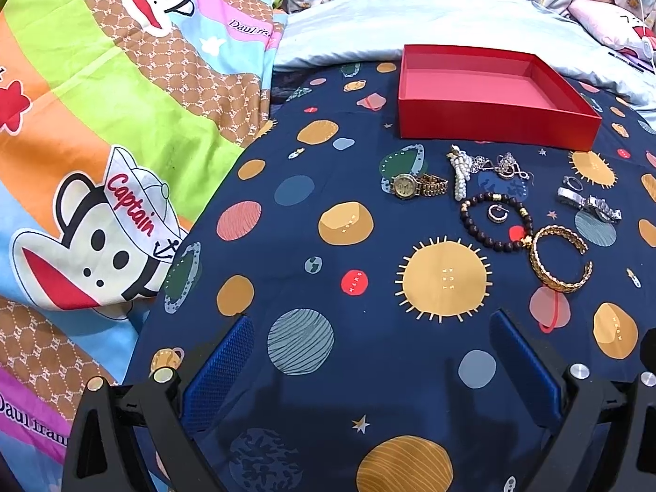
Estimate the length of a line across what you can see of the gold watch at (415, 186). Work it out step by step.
Actual size ≈ 5.2 cm
Opposite edges: (389, 186), (447, 186)
Size in the image = 447 − 389 = 58 px
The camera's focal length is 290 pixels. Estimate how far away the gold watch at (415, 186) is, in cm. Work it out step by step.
Depth = focal length × actual size ÷ size in the image = 290 × 5.2 ÷ 58 = 26.0 cm
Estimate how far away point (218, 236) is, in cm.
24.8
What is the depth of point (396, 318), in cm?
18.4
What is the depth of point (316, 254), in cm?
22.4
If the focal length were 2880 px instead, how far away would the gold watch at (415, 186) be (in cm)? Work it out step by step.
Depth = focal length × actual size ÷ size in the image = 2880 × 5.2 ÷ 58 = 258.2 cm
